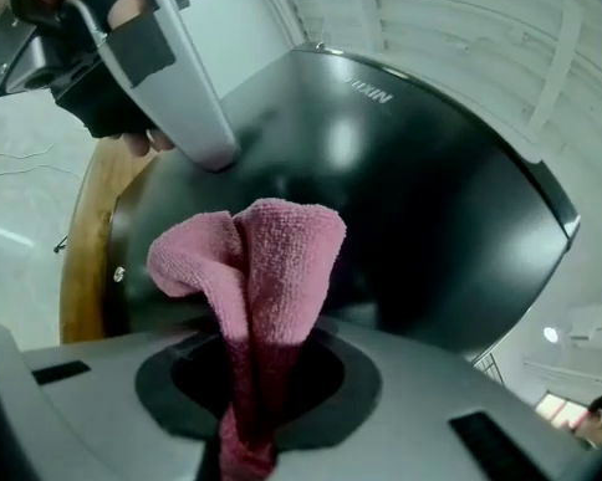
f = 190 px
Measured in 3D, the distance from the point at column 284, row 47 to the point at column 248, row 47 is 66.4 cm.
Between the point at column 284, row 47 and the point at column 204, row 226, the greater distance from the camera belongs to the point at column 284, row 47.
The point at column 291, row 332 sits 8.1 cm from the camera.
